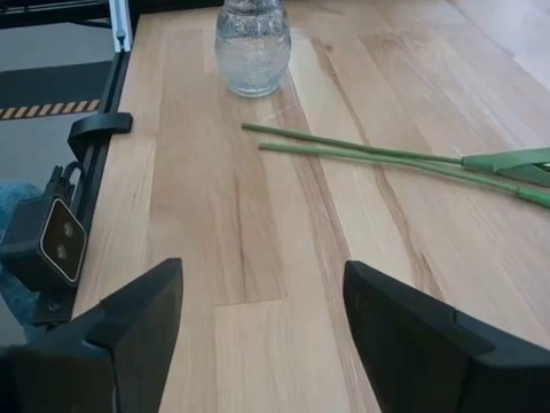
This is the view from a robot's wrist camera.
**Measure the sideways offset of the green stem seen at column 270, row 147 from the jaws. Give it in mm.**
Maybe 24 millimeters right.

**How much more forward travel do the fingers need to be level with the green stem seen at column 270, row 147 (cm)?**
About 22.8 centimeters.

